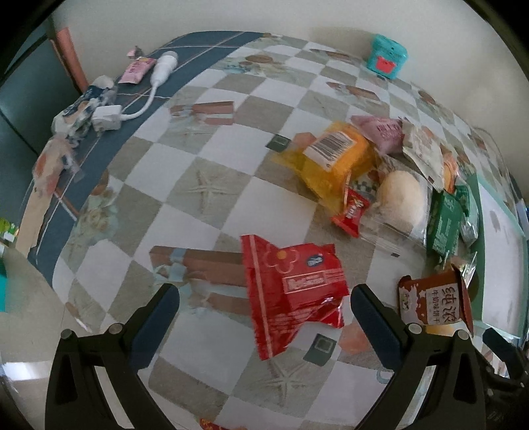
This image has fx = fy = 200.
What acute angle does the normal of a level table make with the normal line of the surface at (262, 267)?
10 deg
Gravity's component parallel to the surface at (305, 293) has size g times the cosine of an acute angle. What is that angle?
74 deg
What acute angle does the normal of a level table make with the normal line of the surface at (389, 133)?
14 deg
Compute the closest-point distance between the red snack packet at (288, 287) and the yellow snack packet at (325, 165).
1.0 in
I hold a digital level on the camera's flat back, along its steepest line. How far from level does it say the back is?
23 deg
